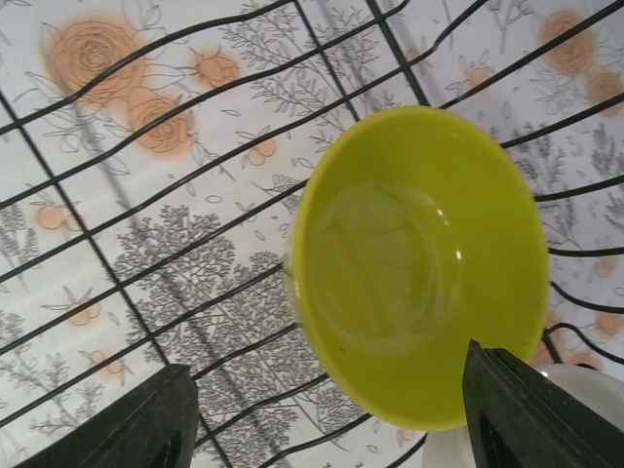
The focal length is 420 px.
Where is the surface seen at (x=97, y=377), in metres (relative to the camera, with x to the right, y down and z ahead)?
(-0.103, 0.069, 0.201)

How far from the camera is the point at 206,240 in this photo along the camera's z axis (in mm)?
211

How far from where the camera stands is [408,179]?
211 millimetres

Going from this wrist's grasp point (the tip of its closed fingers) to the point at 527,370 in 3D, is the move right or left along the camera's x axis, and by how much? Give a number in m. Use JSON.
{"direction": "right", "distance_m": 0.037}

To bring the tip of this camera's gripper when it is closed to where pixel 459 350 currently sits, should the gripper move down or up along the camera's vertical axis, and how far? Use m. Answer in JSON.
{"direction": "down", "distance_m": 0.024}

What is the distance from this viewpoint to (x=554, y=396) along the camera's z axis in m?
0.066

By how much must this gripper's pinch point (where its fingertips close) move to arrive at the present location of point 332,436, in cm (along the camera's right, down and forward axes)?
(0.7, 7.3, 12.7)

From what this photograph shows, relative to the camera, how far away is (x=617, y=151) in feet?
0.840

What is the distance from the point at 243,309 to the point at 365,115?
4.79 inches

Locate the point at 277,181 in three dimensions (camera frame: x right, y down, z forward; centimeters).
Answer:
(-1.8, -2.7, 21.8)

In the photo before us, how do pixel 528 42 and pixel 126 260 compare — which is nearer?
pixel 126 260

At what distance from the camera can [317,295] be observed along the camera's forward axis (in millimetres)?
208

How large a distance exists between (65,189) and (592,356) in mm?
309

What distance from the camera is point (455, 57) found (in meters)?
0.237

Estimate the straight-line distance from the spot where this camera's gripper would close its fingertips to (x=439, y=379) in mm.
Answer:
118

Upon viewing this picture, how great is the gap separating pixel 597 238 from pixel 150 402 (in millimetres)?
274

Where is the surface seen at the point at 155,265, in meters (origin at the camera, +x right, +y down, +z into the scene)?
(-0.077, 0.016, 0.206)

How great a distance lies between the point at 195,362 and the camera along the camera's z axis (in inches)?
8.25

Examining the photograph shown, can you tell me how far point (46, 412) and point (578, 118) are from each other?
332mm

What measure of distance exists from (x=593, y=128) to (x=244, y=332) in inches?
9.50

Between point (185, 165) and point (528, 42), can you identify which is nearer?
point (185, 165)

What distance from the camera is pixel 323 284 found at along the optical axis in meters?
0.209

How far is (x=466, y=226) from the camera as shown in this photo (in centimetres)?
21.3

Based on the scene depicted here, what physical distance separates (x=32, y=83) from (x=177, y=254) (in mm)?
104
